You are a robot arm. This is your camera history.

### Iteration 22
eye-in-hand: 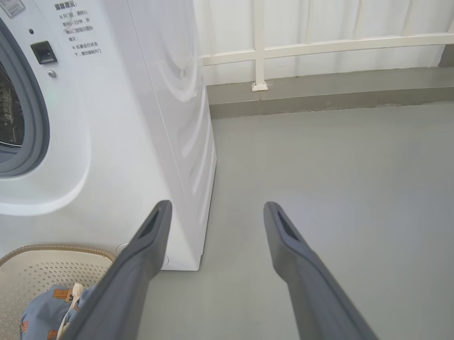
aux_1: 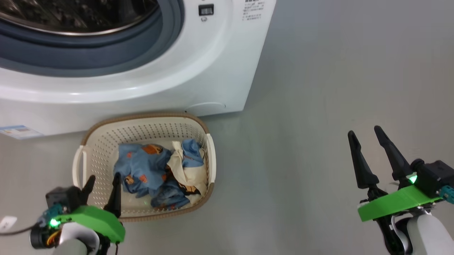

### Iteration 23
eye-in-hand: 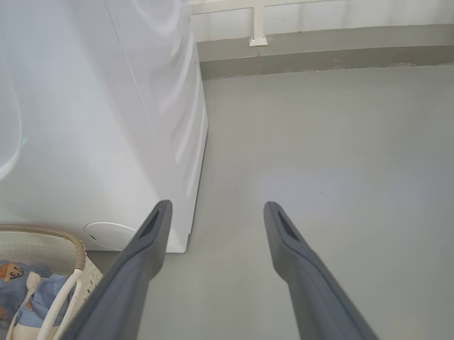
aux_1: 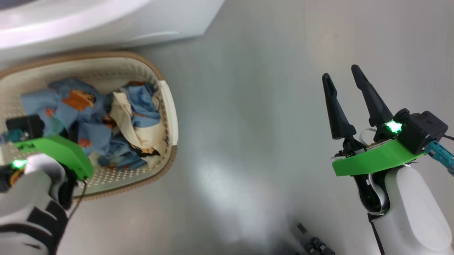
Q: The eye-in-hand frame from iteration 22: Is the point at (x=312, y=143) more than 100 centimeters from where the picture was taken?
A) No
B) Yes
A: A) No
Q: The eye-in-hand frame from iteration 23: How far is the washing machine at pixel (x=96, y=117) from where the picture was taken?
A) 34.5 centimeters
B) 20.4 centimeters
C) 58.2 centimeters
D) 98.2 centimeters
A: B) 20.4 centimeters
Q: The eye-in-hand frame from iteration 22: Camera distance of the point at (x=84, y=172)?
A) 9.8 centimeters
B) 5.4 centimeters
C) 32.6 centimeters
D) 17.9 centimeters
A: C) 32.6 centimeters
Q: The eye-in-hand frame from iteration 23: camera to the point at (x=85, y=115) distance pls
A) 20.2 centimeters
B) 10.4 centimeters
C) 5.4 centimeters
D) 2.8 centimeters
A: A) 20.2 centimeters
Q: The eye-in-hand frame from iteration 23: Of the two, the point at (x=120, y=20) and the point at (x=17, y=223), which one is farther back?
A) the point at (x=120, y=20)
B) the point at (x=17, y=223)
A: B) the point at (x=17, y=223)
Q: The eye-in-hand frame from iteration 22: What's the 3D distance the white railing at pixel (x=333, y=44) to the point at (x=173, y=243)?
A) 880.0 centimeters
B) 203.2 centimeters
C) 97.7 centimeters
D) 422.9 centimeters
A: C) 97.7 centimeters
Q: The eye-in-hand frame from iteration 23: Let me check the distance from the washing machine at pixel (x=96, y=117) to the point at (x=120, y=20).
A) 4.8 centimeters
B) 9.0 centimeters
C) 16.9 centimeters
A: B) 9.0 centimeters
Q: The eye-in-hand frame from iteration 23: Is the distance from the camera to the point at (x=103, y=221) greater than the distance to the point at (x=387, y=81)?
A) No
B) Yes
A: A) No
